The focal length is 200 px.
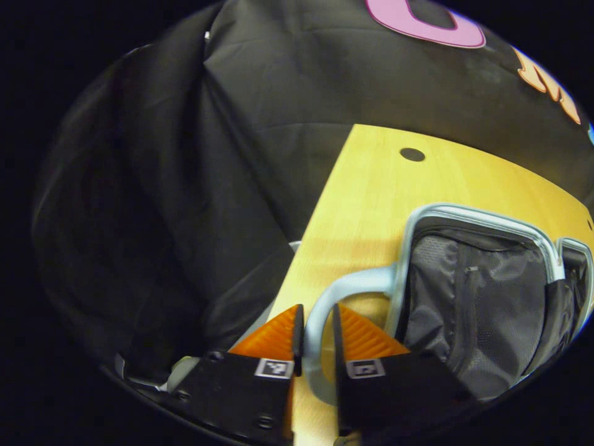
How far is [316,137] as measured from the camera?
51.5cm

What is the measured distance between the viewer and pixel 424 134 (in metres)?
0.388

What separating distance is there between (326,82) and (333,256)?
463 millimetres

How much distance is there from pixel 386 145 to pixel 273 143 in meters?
0.341

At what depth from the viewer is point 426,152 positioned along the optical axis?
0.994ft

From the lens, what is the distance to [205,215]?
0.572 meters

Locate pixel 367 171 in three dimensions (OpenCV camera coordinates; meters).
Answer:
(0.107, -0.092, 0.283)

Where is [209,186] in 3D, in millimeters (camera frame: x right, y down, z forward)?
(-264, -122, 544)

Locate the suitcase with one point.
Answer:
(482, 310)

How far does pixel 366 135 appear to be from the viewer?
1.224 ft

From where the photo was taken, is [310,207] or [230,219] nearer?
[230,219]

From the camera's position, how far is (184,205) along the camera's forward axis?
1.677ft

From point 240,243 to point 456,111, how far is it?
2.651 ft

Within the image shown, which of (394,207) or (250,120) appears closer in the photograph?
(394,207)

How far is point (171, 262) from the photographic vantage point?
0.526 m

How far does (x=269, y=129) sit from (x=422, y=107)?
41.8 centimetres

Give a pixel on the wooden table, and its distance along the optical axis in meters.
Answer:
[371, 185], 0.261 meters

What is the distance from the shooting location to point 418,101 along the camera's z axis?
31.6cm
